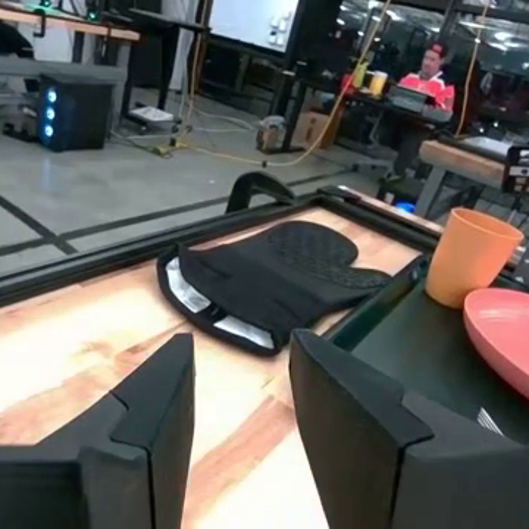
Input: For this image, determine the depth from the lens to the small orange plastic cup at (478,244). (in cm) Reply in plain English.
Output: The camera sees the small orange plastic cup at (478,244) at a depth of 52.1 cm.
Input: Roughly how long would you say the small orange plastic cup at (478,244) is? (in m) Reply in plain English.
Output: The longest visible dimension of the small orange plastic cup at (478,244) is 0.124 m.
